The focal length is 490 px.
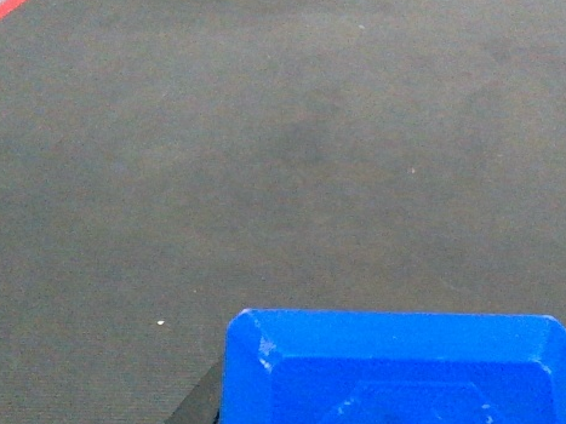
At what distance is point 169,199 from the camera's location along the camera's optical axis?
0.49 metres

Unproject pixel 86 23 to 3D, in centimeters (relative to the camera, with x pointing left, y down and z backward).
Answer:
(33.2, -32.1, -88.8)

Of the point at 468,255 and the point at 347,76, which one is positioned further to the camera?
the point at 347,76

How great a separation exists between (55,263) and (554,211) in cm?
45.1

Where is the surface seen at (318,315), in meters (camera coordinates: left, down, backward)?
(-0.005, 0.015, -0.069)

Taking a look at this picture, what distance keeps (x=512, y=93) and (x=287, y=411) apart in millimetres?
681

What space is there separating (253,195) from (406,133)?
0.20 meters

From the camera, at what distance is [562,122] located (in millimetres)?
575

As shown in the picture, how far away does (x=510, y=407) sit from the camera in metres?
0.06

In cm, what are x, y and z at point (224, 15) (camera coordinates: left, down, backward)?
(10.1, -35.0, -90.6)

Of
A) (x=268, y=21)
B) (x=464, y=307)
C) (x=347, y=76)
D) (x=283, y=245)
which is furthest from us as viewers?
(x=268, y=21)

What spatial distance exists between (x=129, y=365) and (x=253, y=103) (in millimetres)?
386

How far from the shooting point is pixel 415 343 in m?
0.06

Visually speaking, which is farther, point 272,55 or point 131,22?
point 131,22

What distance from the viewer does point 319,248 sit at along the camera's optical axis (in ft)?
1.39

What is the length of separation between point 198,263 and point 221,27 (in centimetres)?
56.4

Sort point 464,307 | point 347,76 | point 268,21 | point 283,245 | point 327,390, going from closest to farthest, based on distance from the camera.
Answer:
point 327,390 → point 464,307 → point 283,245 → point 347,76 → point 268,21

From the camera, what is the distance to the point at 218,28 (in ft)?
2.79

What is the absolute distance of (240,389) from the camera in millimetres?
64

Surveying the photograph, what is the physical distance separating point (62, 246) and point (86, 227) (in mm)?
28

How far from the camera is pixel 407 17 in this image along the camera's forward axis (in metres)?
0.87

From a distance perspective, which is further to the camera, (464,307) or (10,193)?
(10,193)

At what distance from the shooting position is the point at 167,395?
32.5cm
